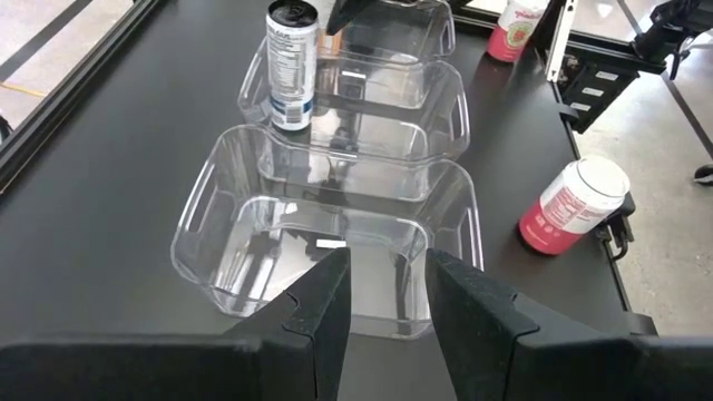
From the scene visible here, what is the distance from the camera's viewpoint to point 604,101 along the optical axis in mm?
830

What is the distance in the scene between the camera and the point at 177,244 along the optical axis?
0.899 feet

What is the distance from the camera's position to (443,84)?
0.480 m

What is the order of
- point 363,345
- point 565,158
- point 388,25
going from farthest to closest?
point 388,25 → point 565,158 → point 363,345

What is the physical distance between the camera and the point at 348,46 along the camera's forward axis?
63.3cm

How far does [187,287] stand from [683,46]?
0.994 meters

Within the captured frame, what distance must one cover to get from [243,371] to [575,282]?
486mm

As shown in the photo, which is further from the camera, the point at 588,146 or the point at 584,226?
the point at 588,146

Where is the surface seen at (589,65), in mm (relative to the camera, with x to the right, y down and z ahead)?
(495, -300, 768)

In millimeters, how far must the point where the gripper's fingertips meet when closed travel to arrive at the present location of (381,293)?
285

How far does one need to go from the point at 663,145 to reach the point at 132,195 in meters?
2.625

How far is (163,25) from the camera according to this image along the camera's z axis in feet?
1.914

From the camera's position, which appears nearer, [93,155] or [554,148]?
[93,155]

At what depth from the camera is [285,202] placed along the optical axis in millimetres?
428

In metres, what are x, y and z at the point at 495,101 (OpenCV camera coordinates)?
(0.228, -0.172, 0.604)

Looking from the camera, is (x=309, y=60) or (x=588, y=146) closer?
(x=309, y=60)

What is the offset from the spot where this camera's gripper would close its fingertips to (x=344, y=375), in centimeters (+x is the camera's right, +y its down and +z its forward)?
(-2.4, 14.1, 22.6)

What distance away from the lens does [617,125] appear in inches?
82.60

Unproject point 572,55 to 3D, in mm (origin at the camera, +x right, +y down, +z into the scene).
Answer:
(451, -317, 758)

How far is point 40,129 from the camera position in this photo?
1.381ft

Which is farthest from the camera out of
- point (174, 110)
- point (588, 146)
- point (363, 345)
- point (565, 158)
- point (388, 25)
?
point (588, 146)

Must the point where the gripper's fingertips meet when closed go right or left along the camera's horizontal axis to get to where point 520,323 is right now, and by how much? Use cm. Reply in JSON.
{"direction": "right", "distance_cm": 1.8}

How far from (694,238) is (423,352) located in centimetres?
201.4

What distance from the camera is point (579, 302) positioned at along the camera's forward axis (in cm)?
41.5

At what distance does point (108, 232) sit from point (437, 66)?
1.439 feet

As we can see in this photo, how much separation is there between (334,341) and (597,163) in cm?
40.0

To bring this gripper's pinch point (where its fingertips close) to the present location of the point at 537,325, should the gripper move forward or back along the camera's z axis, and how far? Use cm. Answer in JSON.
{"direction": "back", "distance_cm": 4.8}
